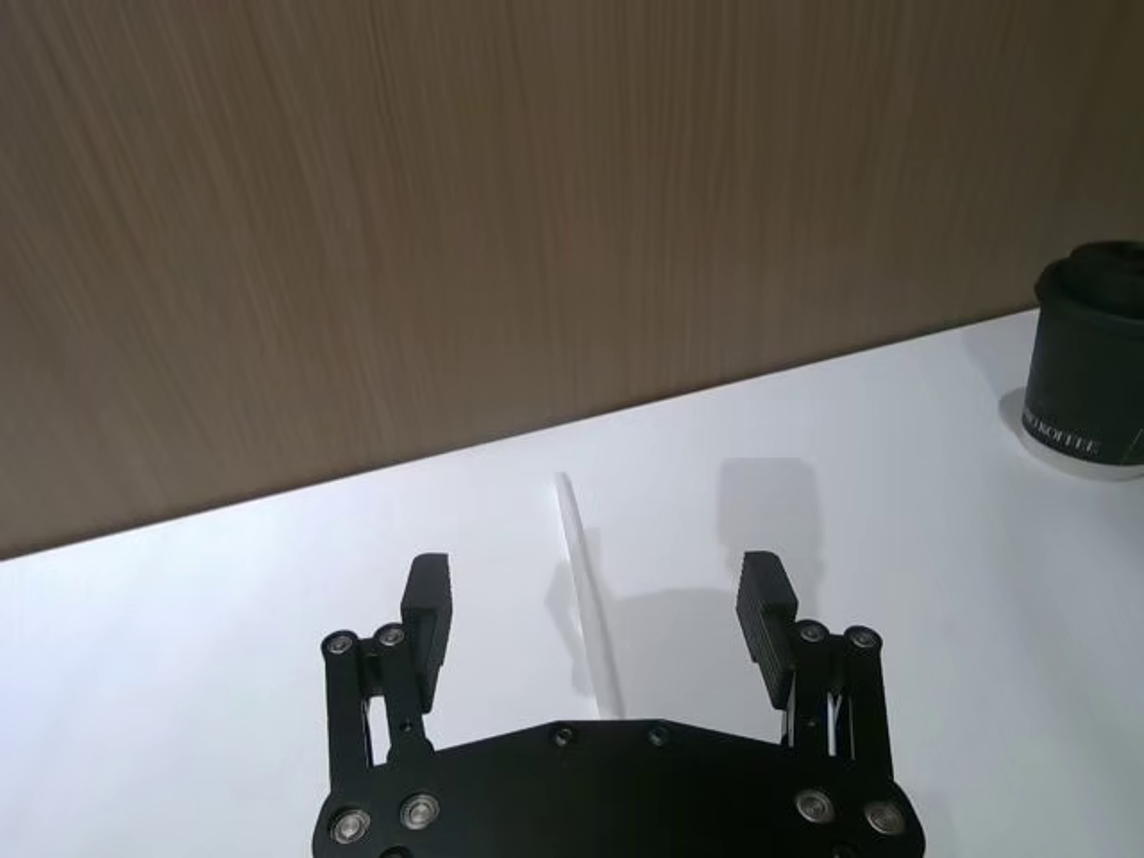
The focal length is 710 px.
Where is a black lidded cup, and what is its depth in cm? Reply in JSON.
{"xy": [1091, 385], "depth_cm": 34.3}
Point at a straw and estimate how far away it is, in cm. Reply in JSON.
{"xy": [587, 590], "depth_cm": 32.9}
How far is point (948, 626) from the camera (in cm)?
29.6
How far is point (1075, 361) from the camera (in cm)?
34.4
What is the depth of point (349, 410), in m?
0.402
